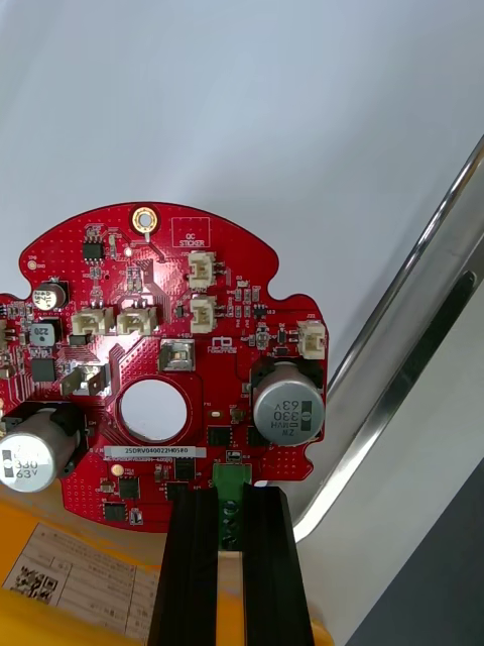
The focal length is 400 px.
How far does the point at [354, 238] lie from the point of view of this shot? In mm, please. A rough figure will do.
193 millimetres
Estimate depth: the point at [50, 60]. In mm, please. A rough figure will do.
164 millimetres
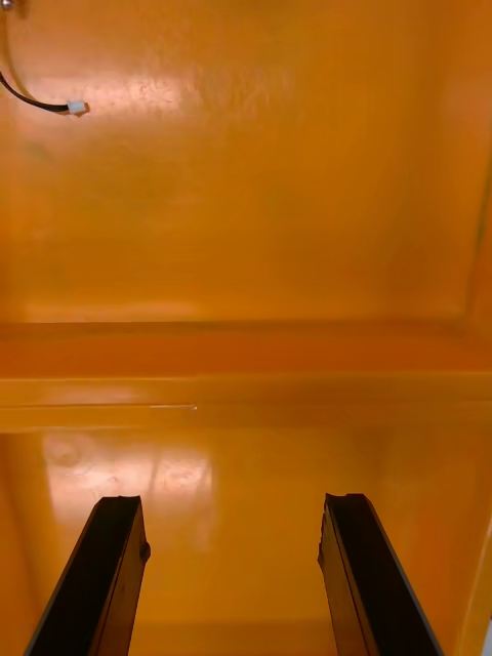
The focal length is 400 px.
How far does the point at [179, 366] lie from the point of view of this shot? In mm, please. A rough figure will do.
202 millimetres
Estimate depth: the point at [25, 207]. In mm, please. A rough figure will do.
225 millimetres
